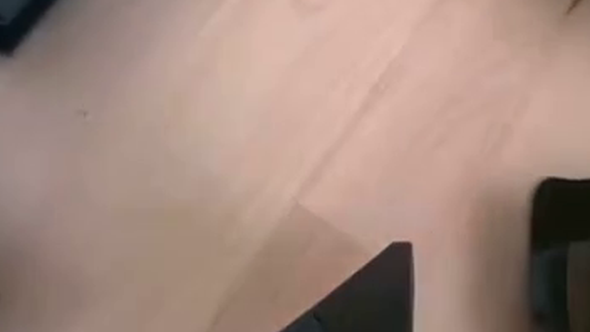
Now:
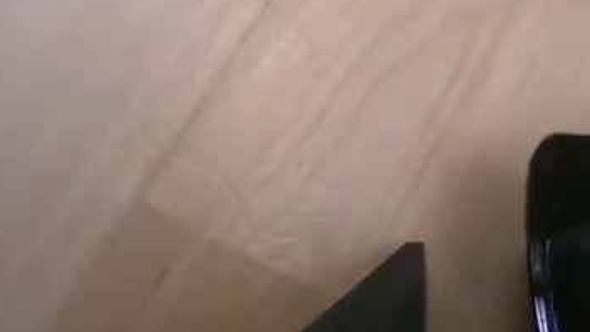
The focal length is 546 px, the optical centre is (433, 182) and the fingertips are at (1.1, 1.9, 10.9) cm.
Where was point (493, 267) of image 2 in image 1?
[506, 274]
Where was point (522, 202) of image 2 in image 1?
[528, 226]
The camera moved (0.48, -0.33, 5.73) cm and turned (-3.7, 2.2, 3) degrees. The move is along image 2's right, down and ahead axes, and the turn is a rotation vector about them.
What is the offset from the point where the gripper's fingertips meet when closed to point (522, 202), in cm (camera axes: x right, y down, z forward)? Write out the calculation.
Same point in image 1: (528, 226)
Lens distortion: small
Corrected for the turn = (528, 226) rotated by (3.7, -2.2, -3) degrees = (508, 186)
Parallax in y = 186 − 202 = -16 px
Pixels from centre = 186 − 182 = 4 px
Depth = (focal length × move down − pixels from centre × move ahead) ÷ parallax = (546 × (-0.33) − 4 × 5.73) ÷ (-16) = (-180.18 − 22.92) ÷ (-16) = -203.1 ÷ (-16) = 12.7 cm
Right of the camera = (x − centre x) × depth ÷ focal length = (522 − 433) × 12.7 ÷ 546 = 2.1 cm
Down from the camera = (y − centre y) × depth ÷ focal length = (202 − 182) × 12.7 ÷ 546 = 0.5 cm
From the fingertips = (right, down, depth) − fingertips = (2.1, 0.5, 12.7) − (1.1, 1.9, 10.9) = (1.0, -1.4, 1.8) cm
Is that point where the fingertips would close? no
